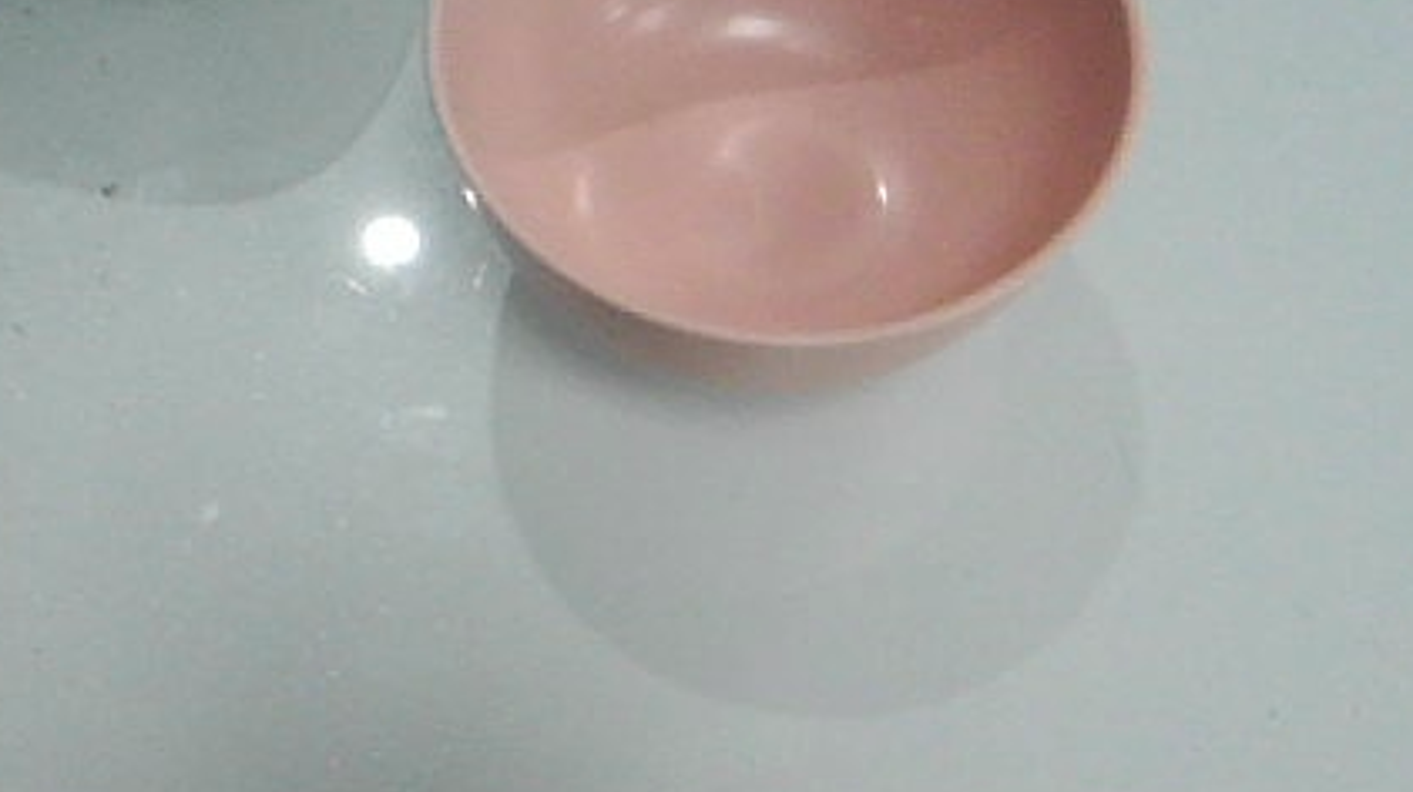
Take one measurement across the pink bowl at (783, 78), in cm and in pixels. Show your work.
Real size ≈ 13.0 cm
Opposite edges: (434, 78), (1136, 78)
Size in the image = 1136 − 434 = 702 px
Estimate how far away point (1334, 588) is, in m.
0.33
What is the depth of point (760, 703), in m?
0.32
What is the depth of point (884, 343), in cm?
29.0
